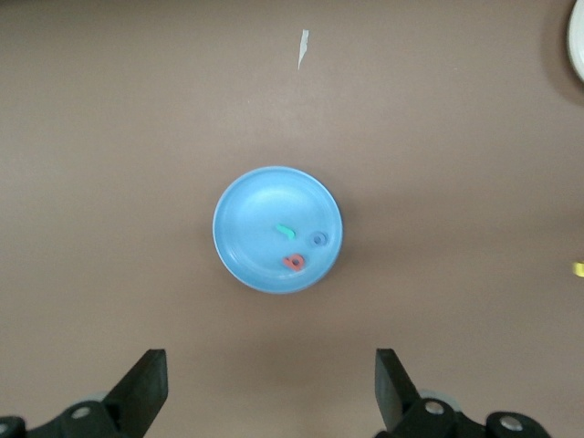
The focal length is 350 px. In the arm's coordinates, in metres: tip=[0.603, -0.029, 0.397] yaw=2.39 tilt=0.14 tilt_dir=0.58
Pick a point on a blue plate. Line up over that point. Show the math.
Blue plate: at (276, 221)
Where the gripper would land: (296, 205)
Error right in the picture ≈ -0.031 m
Error up in the picture ≈ -0.024 m
Picture right, in the arm's axes = (cos(yaw), sin(yaw)) = (cos(2.39), sin(2.39)) = (-0.731, 0.683)
Picture up, in the arm's axes = (-sin(yaw), cos(yaw)) = (-0.683, -0.731)
Move = error right · picture right + error up · picture up = -0.031 · (-0.731, 0.683) + (-0.024) · (-0.683, -0.731) = (0.039, -0.004) m
Goal = tip + move = (0.603, -0.029) + (0.039, -0.004) = (0.642, -0.033) m
Distance to move = √(0.039² + (-0.004)²) = 0.039 m
Already lined up (within 0.02 m)? 0.039 ≥ 0.02, so no
